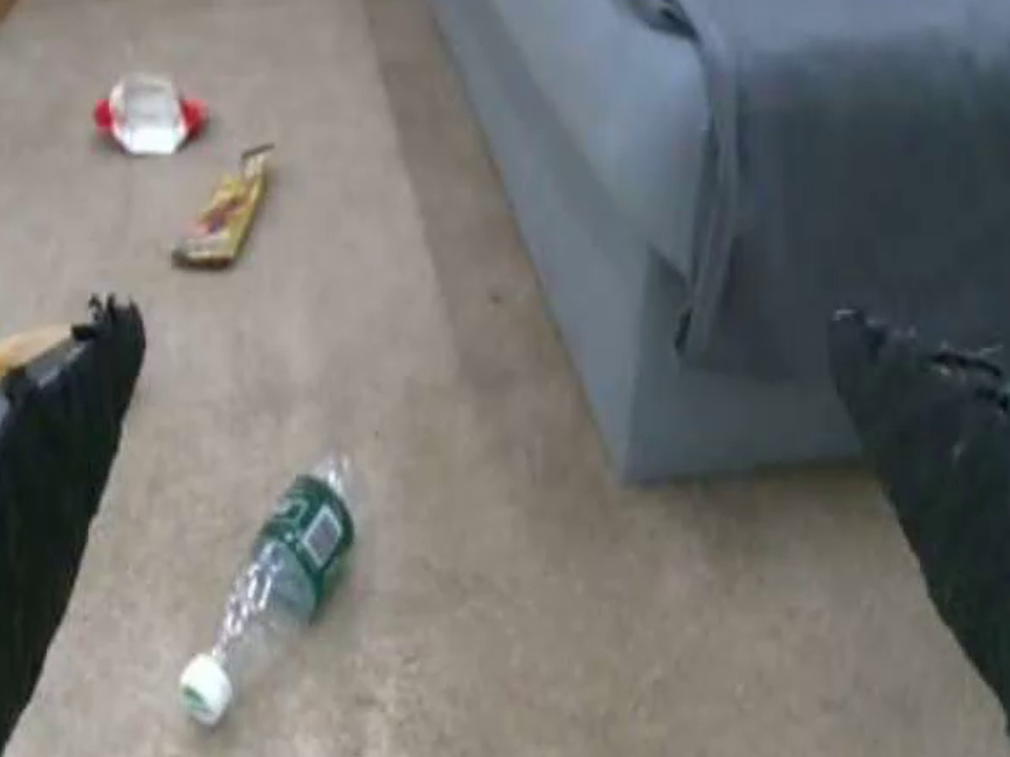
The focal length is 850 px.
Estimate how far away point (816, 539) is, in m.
0.691
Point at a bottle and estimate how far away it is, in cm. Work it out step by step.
Location: (276, 588)
Endpoints: (206, 725), (345, 470)
Span in the image = √((345 - 206)² + (725 - 470)²) = 290 px
Real span ≈ 22.1 cm
Depth = focal length · real span / span in the image = 850 · 22.1 / 290 = 64.8 cm
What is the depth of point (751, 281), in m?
0.554
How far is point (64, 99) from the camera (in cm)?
131.9
